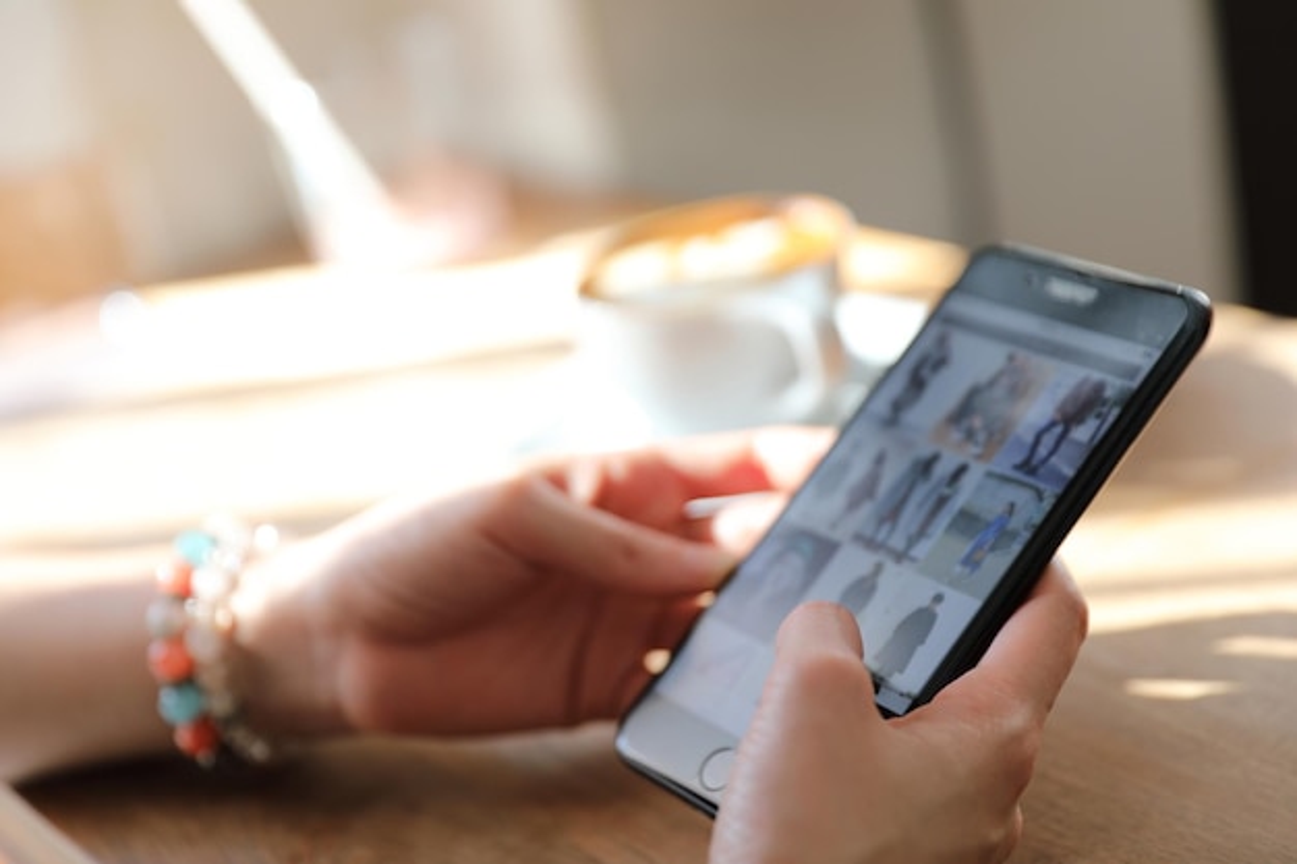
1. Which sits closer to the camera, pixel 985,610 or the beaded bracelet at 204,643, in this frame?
pixel 985,610
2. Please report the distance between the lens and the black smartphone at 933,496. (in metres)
0.584 metres
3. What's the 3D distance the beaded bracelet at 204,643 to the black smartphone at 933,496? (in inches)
7.3 inches
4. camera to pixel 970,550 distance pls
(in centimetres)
56.3 centimetres
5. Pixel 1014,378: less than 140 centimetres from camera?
yep
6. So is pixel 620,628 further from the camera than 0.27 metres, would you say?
yep
